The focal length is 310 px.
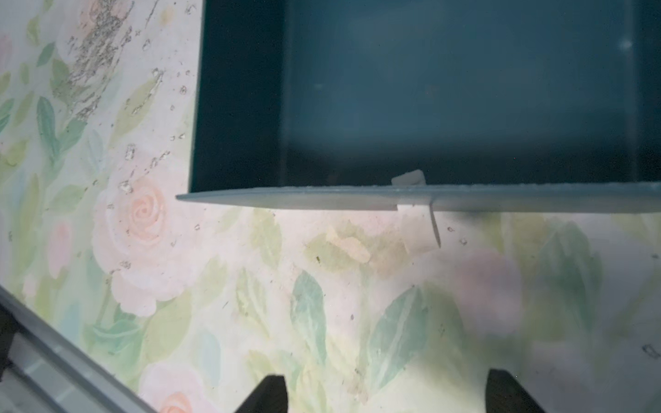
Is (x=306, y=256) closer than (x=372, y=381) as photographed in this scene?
No

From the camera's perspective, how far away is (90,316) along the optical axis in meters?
0.271

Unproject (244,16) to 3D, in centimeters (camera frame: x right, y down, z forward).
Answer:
(-4.3, -9.2, 16.9)

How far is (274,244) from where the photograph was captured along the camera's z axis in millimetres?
197

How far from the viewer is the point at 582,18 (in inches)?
4.94

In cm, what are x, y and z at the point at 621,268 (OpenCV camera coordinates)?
(12.3, 2.4, 11.5)

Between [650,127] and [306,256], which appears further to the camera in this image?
[306,256]

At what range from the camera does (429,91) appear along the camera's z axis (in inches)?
6.10

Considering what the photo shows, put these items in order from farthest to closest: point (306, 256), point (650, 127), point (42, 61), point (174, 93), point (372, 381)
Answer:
point (42, 61), point (174, 93), point (306, 256), point (372, 381), point (650, 127)

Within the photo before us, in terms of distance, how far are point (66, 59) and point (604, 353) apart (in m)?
0.440

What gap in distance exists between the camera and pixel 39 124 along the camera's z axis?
0.326m

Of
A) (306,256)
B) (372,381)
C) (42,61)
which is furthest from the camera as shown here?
(42,61)

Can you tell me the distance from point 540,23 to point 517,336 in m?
0.137

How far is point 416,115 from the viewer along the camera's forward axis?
6.19 inches

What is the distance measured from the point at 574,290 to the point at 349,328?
0.111m

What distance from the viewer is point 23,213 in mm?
325

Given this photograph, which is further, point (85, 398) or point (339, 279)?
point (85, 398)

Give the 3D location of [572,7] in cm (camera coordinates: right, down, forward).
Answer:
(11.1, -8.6, 12.8)

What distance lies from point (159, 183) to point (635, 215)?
284mm

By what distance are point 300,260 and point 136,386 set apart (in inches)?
6.21

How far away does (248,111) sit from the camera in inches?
6.84

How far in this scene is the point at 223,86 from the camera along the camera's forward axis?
160 mm

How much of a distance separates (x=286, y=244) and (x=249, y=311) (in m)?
0.047
